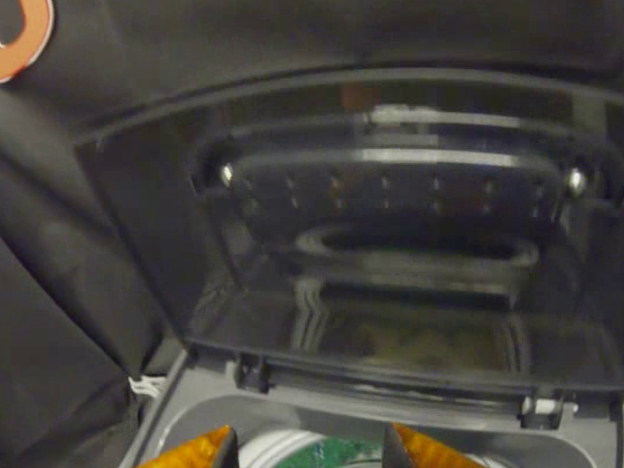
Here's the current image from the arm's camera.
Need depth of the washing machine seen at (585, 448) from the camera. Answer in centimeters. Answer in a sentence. It's about 14.9 centimeters away.
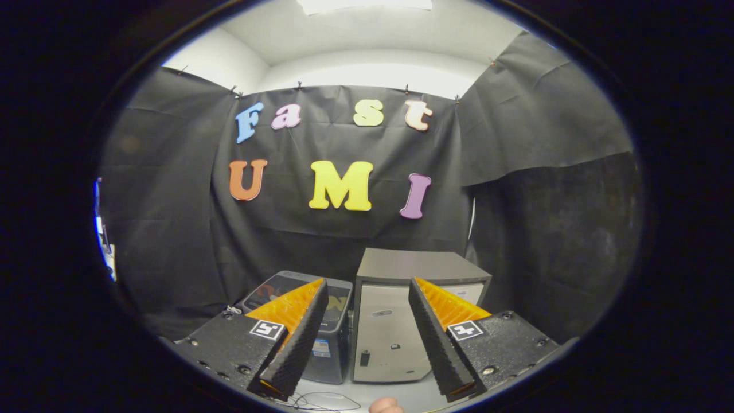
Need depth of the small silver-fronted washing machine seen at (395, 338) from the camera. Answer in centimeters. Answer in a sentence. It's about 44.2 centimeters away.
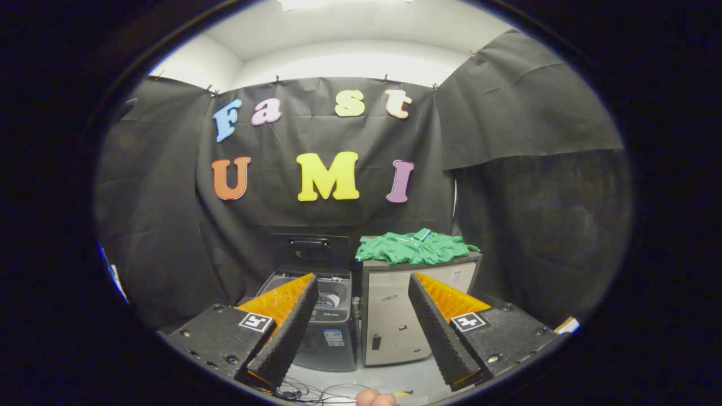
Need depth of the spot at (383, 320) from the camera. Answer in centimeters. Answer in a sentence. It's about 51.0 centimeters away.
